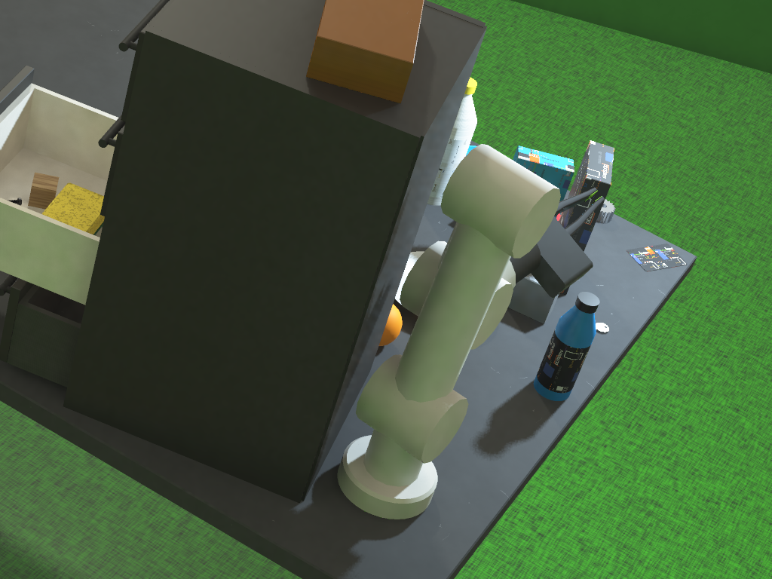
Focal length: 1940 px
Find the distance between the cube seen at x=43, y=190 and the camera. I need it in m. A rough figure will do.
Answer: 2.4 m
the bottle seen at x=568, y=349 vs the point at x=502, y=93, which is further away
Answer: the point at x=502, y=93
Less than 2 m from the camera: is that where the card seen at x=657, y=257 is? Write 1 for yes and 0 for no.
Answer: 0
